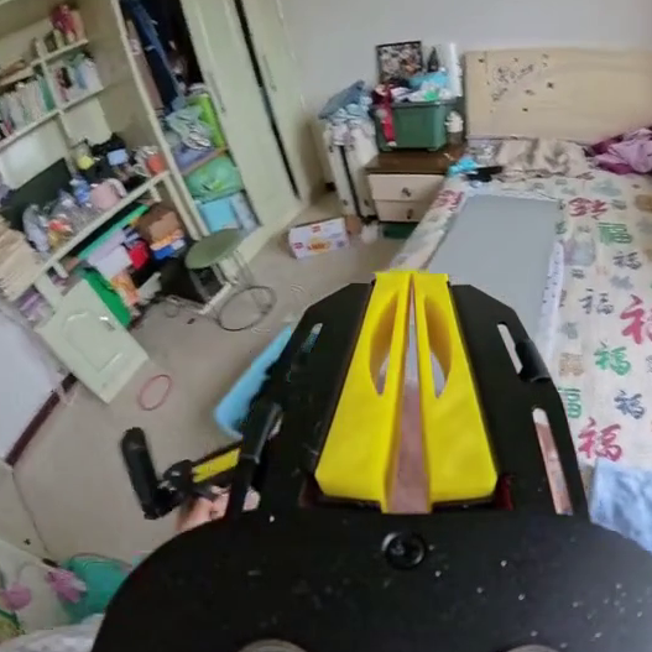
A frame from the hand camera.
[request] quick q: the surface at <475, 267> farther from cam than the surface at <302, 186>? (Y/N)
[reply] N
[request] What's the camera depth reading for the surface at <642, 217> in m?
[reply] 1.012
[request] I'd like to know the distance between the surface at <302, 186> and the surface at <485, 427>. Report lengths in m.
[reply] 2.975
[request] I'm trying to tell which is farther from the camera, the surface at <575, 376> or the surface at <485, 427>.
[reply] surface at <575, 376>
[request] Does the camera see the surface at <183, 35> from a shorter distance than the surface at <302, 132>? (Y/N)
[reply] Y
